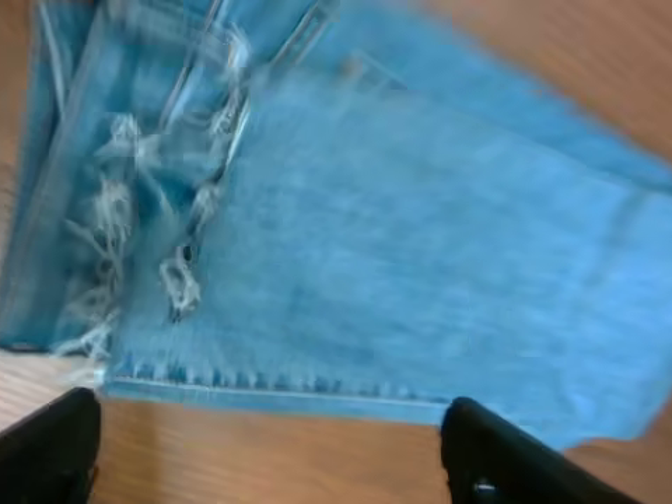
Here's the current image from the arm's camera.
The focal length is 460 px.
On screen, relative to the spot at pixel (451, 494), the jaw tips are higher.
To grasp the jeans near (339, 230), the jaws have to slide right.
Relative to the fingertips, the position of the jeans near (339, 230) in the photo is higher.
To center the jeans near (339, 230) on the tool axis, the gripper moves 0.034 m right and 0.021 m down.
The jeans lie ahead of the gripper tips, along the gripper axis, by 0.145 m.
